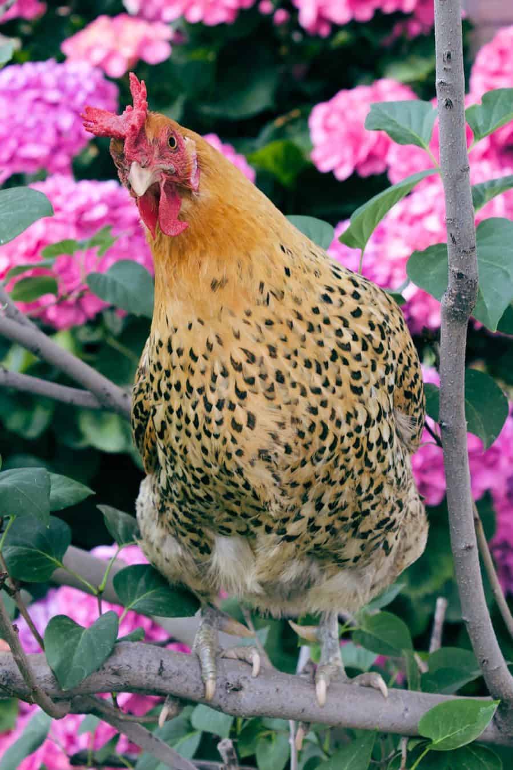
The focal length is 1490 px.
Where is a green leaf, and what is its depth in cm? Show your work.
Location: (378, 210)
Edge pixels: (342, 242), (435, 169)
Span in pixels = √((435 − 342)² + (242 − 169)²) = 118 px
Real span ≈ 7.9 cm
Depth = focal length × real span / span in pixels = 1490 × 7.9 / 118 = 99.8 cm
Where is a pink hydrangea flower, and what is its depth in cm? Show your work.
Location: (119, 43)
Edge pixels: (61, 48), (170, 39)
Span in pixels = √((170 − 61)² + (48 − 39)²) = 109 px
Real span ≈ 11.7 cm
Depth = focal length × real span / span in pixels = 1490 × 11.7 / 109 = 159.9 cm
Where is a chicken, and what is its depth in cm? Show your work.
Location: (265, 398)
Edge pixels: (136, 79), (352, 680)
Span in pixels = √((352 − 136)² + (680 − 79)²) = 639 px
Real span ≈ 41.1 cm
Depth = focal length × real span / span in pixels = 1490 × 41.1 / 639 = 95.8 cm
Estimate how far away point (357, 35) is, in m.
1.665
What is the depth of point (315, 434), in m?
0.947
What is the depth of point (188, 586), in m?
1.062
